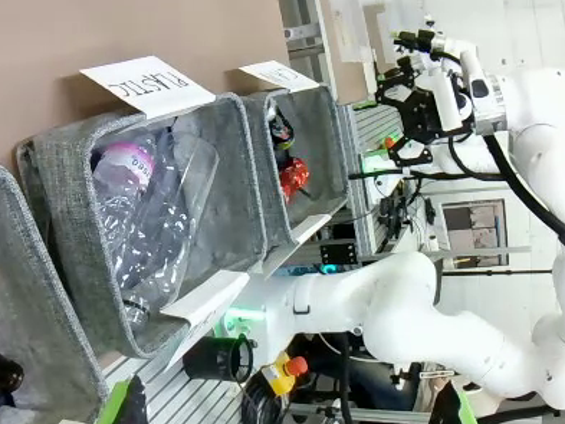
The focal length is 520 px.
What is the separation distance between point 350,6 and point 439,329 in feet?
5.21

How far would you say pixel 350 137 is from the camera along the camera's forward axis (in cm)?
191.6

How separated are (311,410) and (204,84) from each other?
2.770ft

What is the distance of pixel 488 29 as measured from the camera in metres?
2.97

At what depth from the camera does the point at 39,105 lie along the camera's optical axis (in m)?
0.47

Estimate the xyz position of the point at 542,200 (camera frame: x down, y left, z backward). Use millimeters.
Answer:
(-24, -376, -691)

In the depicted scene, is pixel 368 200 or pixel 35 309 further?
pixel 368 200

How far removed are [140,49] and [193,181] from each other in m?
0.19

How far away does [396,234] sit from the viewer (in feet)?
7.76

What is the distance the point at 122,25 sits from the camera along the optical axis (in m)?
0.59

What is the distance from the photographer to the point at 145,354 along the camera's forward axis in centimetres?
46.9

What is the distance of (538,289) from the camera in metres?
3.08

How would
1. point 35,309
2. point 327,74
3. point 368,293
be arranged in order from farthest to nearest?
point 327,74 > point 368,293 > point 35,309

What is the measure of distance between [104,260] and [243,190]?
0.29m

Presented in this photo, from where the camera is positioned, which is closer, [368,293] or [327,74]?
[368,293]

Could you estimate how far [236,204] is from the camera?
2.278ft

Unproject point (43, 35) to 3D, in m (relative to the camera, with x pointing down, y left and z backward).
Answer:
(-0.188, 0.240, -0.479)

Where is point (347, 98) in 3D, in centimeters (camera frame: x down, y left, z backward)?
(-42.5, -24.2, -190.7)

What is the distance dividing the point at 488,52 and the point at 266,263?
2809mm

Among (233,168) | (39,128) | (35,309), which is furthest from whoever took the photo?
(233,168)

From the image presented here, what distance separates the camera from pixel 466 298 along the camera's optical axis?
129.46 inches

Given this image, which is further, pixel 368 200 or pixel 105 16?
pixel 368 200

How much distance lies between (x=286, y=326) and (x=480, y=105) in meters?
0.54
